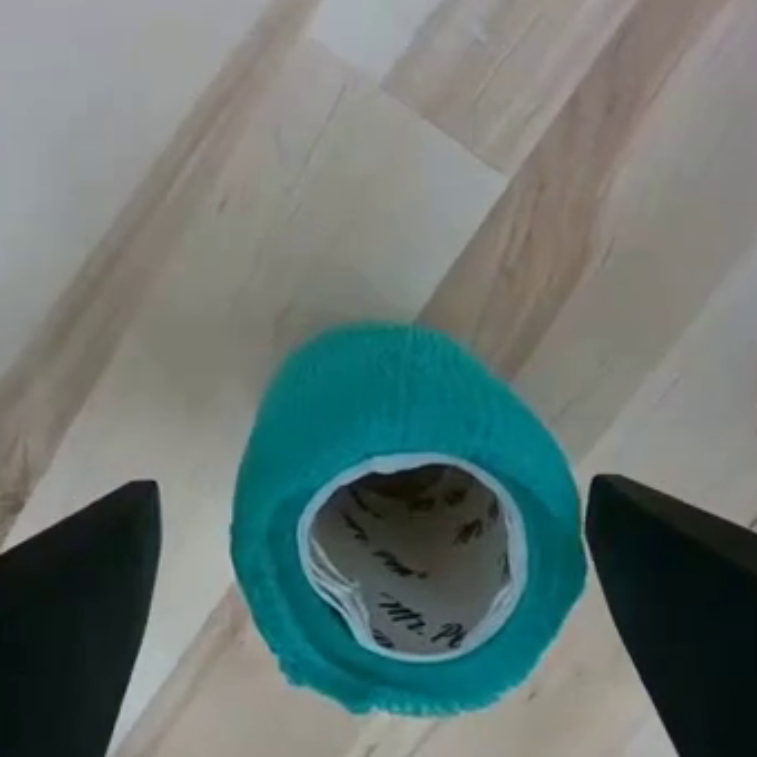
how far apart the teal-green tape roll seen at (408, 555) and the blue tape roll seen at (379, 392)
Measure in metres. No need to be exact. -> 0.03
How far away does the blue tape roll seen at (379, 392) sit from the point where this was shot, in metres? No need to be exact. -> 0.10
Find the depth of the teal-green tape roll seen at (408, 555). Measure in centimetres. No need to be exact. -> 12
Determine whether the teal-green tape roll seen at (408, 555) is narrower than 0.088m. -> yep
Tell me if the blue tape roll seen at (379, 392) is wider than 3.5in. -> nope
